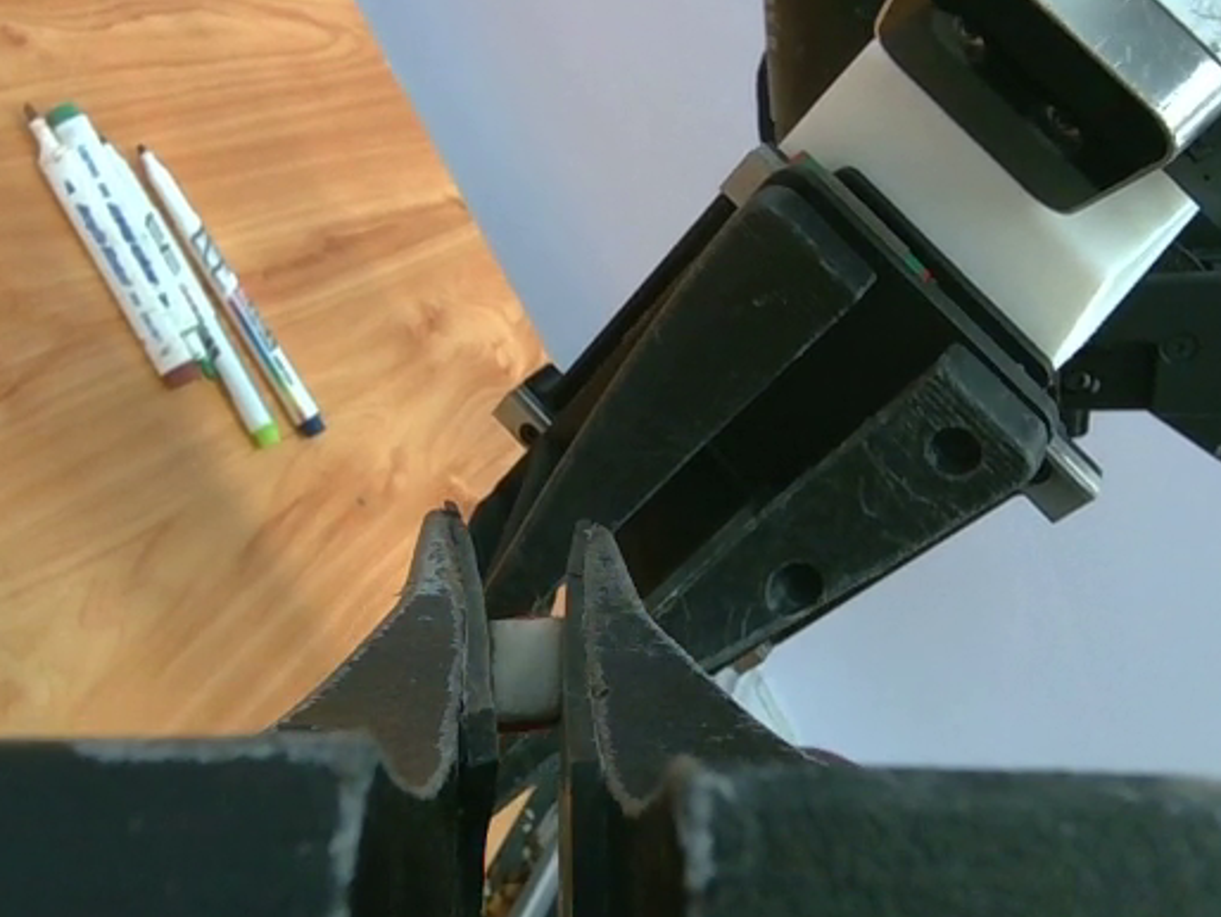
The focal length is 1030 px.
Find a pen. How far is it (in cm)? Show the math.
Location: (212, 267)
Opposite edges: (141, 145), (316, 434)
Span in the image = sqrt((316 - 141)^2 + (434 - 145)^2) = 338 px
Actual span ≈ 13.1 cm
Distance = focal length * actual span / span in the image = 1030 * 13.1 / 338 = 39.9 cm
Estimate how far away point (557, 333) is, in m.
0.653
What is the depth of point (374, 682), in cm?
8.9
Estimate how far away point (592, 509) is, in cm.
15.7
